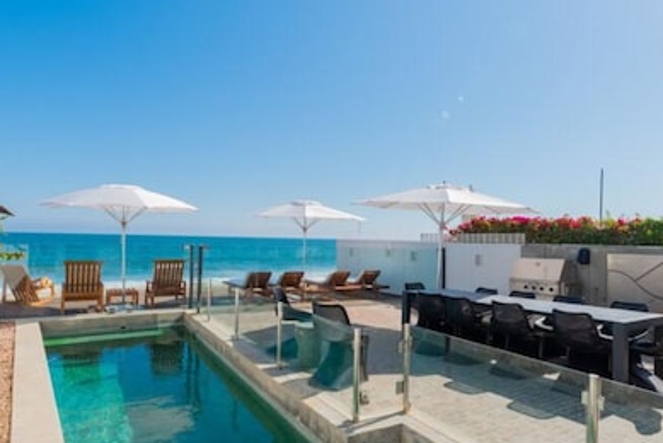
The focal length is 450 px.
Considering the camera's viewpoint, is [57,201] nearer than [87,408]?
No

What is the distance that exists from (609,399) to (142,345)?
25.8 ft

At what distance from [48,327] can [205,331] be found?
3.14 m

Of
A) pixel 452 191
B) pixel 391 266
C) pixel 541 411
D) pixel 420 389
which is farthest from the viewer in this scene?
pixel 391 266

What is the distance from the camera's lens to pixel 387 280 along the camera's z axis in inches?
566

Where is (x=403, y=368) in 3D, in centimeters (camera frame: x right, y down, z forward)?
(75, 156, 466)

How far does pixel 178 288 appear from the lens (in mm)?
10695

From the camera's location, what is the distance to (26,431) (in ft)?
13.2

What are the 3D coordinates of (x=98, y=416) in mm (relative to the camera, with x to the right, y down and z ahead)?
(-2864, 2406, 5480)

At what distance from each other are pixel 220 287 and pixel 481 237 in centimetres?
723

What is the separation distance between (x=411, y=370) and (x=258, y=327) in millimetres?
2862

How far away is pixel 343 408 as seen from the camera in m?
4.56

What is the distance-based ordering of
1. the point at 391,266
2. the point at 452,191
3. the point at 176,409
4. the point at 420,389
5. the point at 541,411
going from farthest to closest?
the point at 391,266
the point at 452,191
the point at 176,409
the point at 420,389
the point at 541,411

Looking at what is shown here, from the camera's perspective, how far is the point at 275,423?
526 cm

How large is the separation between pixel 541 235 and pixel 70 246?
2393 inches

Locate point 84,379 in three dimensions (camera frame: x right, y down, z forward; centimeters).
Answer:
(-376, 241, 681)

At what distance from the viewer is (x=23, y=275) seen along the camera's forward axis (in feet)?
33.0

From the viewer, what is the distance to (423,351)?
480 centimetres

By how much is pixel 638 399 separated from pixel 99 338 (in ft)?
29.0

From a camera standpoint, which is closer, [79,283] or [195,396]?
[195,396]

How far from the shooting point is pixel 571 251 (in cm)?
1022

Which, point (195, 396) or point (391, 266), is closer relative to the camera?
point (195, 396)

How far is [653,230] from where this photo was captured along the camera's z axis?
30.4 feet
